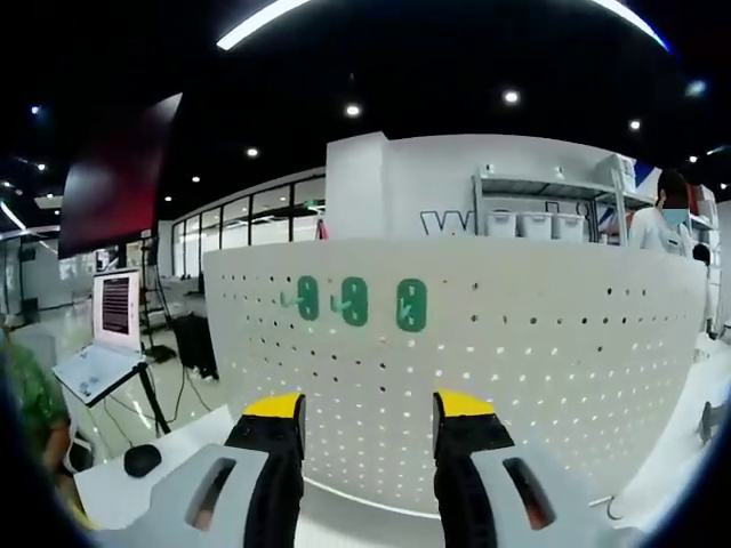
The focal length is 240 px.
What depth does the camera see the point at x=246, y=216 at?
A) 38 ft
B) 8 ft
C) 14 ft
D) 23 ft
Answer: C
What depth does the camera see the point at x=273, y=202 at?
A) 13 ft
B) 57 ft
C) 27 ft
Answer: A
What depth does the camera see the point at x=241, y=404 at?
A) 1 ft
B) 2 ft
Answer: A
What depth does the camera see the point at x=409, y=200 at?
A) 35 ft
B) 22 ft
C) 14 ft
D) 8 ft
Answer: D
